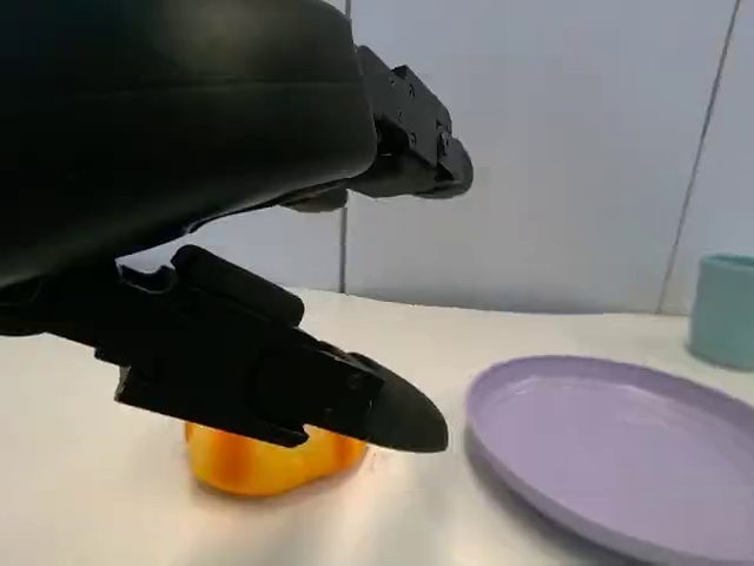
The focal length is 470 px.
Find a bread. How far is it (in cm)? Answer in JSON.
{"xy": [270, 459], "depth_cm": 23.4}
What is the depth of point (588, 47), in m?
0.478
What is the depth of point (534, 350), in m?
0.452
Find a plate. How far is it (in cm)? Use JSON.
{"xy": [624, 454], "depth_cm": 28.8}
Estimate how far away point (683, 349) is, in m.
0.467
